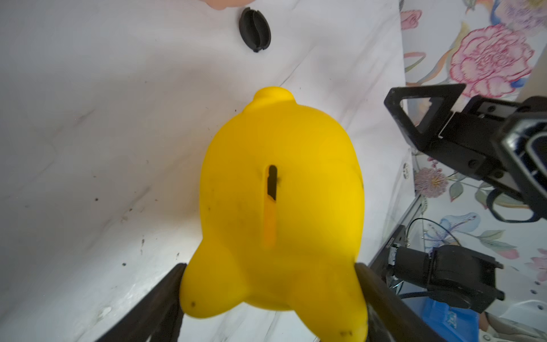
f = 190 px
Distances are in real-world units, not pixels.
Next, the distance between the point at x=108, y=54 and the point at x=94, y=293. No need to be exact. 5 inches.
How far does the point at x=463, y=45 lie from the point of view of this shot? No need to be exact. 19 inches.
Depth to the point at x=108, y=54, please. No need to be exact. 5 inches.
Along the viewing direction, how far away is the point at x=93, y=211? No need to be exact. 4 inches.
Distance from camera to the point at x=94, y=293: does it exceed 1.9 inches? Yes.
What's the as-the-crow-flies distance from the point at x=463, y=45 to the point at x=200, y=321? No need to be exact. 29 inches.
